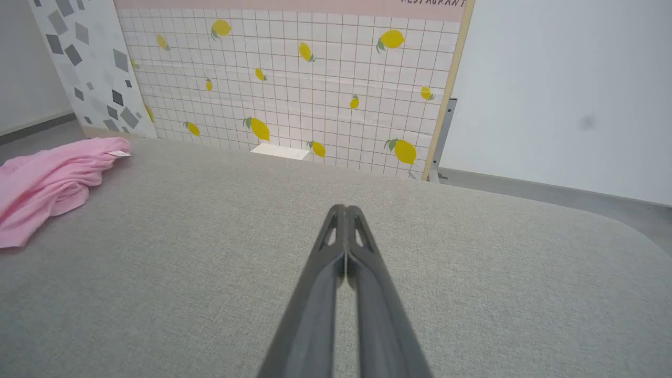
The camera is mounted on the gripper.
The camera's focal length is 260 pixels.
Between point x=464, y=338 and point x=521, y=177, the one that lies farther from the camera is point x=521, y=177.
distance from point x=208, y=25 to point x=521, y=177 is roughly 52 in
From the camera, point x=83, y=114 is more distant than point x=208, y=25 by 16 in.
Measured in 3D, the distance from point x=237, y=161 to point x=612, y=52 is 45 in.
